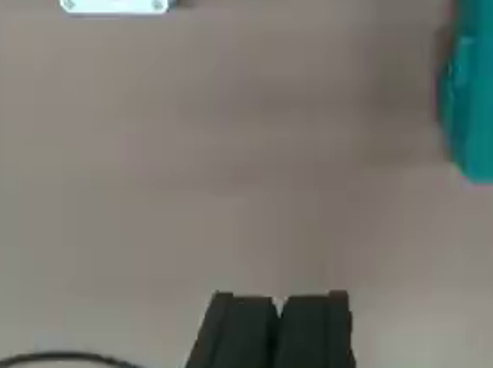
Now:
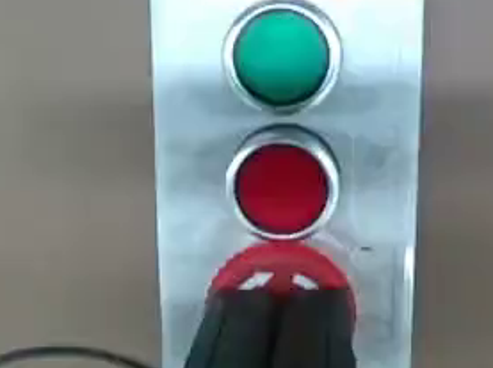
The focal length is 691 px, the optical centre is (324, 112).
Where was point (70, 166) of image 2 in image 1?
out of view
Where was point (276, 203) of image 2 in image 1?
out of view
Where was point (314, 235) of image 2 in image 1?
out of view
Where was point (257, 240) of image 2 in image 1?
out of view
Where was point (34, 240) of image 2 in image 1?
out of view
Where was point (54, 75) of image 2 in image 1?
out of view
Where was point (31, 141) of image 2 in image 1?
out of view
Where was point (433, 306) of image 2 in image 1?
out of view
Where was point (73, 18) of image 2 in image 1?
out of view
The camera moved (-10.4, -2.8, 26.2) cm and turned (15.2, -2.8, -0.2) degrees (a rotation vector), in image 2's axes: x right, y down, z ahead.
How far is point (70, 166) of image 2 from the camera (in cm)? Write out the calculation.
Match in image 1: out of view, so can't triangulate
Depth ≈ 25.7 cm
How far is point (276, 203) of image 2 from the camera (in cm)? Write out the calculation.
Match in image 1: out of view, so can't triangulate
Depth ≈ 17.4 cm
